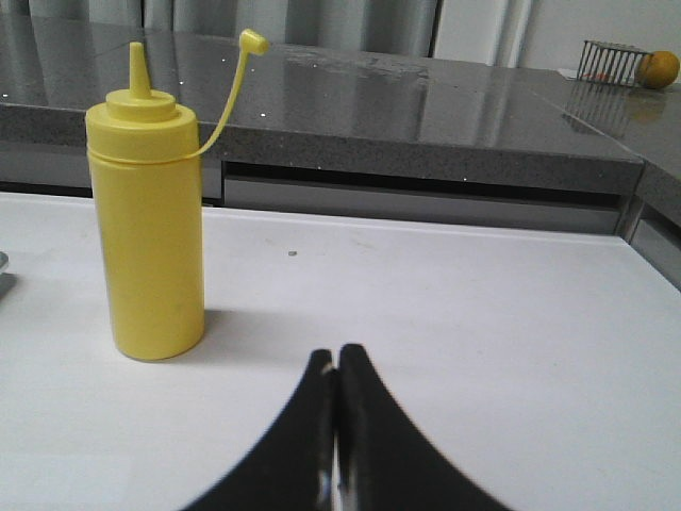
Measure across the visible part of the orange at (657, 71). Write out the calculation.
Physical size ≈ 6.8 cm
Endpoints: (657, 51), (657, 88)
Size in the image = 88 − 51 = 37 px
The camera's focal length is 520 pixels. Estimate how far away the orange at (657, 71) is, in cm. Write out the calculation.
Distance from the camera = focal length × physical size ÷ size in the image = 520 × 6.8 ÷ 37 = 95.6 cm
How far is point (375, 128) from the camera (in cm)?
58.2
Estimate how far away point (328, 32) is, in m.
1.129
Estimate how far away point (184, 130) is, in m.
0.300
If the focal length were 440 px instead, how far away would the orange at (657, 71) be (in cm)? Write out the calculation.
Distance from the camera = focal length × physical size ÷ size in the image = 440 × 6.8 ÷ 37 = 80.9 cm
